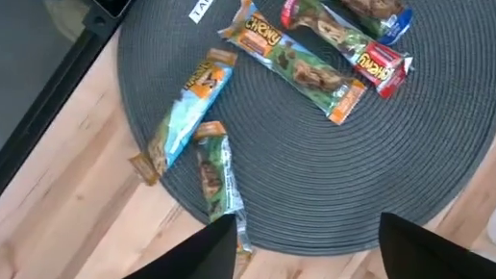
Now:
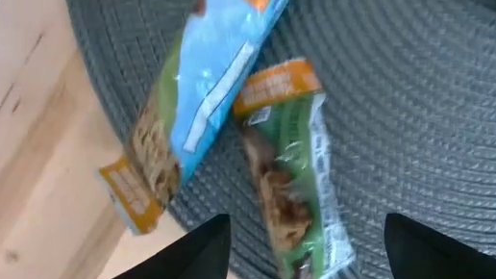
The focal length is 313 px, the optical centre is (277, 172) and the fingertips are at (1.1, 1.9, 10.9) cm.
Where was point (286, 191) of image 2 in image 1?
[211, 173]
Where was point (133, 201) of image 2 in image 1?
[145, 173]
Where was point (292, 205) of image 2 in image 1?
[213, 179]
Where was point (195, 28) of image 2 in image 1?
[177, 105]
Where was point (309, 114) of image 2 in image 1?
[221, 142]
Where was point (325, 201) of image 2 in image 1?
[227, 178]
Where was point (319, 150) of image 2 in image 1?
[226, 157]
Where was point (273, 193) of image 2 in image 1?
[206, 173]
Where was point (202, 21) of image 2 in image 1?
[180, 103]
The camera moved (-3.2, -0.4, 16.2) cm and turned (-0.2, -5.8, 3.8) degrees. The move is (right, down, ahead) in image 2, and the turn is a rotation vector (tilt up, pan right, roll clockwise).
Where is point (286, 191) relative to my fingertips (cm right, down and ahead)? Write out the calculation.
In image 1: (211, 173)
Lens distortion: small
Without the rotation = (211, 173) rotated by (0.2, 5.8, -3.8) degrees = (244, 175)
Parallax in x = 244 - 286 = -42 px
Pixels from centre = 244 - 277 = -33 px
Depth = (focal length * move right - pixels from centre * move ahead) / parallax = (313 * (-3.2) - (-33) * 16.2) / (-42) = (-1001.6 - (-534.6)) / (-42) = -467 / (-42) = 11.1 cm
Right of the camera = (x - centre x) * depth / focal length = (286 - 277) * 11.1 / 313 = 0.3 cm
Down from the camera = (y - centre y) * depth / focal length = (191 - 172) * 11.1 / 313 = 0.7 cm
From the fingertips = (right, down, depth) - fingertips = (0.3, 0.7, 11.1) - (1.1, 1.9, 10.9) = (-0.8, -1.2, 0.2) cm
Between the fingers? maybe
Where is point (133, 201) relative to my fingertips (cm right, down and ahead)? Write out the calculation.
In image 1: (145, 173)
Lens distortion: small
Without the rotation = (145, 173) rotated by (0.2, 5.8, -3.8) degrees = (181, 179)
Parallax in x = 181 - 133 = 48 px
Pixels from centre = 181 - 277 = -96 px
Depth = (focal length * move right - pixels from centre * move ahead) / parallax = (313 * (-3.2) - (-96) * 16.2) / 48 = (-1001.6 - (-1555.2)) / 48 = 553.6 / 48 = 11.5 cm
Right of the camera = (x - centre x) * depth / focal length = (133 - 277) * 11.5 / 313 = -5.3 cm
Down from the camera = (y - centre y) * depth / focal length = (201 - 172) * 11.5 / 313 = 1.1 cm
From the fingertips = (right, down, depth) - fingertips = (-5.3, 1.1, 11.5) - (1.1, 1.9, 10.9) = (-6.4, -0.8, 0.6) cm
Between the fingers? no
